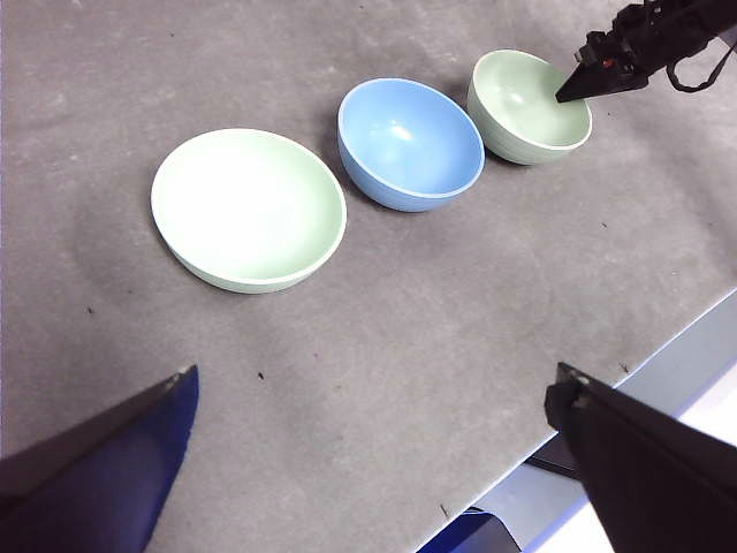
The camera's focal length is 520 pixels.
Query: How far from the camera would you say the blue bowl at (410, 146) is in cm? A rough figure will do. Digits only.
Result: 52
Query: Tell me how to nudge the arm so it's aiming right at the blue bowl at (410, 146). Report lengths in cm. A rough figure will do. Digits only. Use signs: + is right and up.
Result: (3, 1)
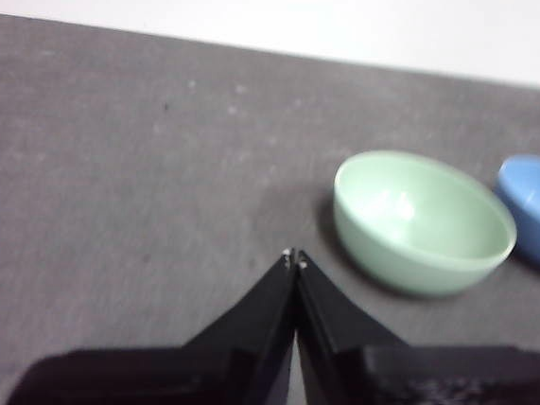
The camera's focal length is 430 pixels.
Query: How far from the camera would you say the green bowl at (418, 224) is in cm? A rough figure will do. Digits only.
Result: 37
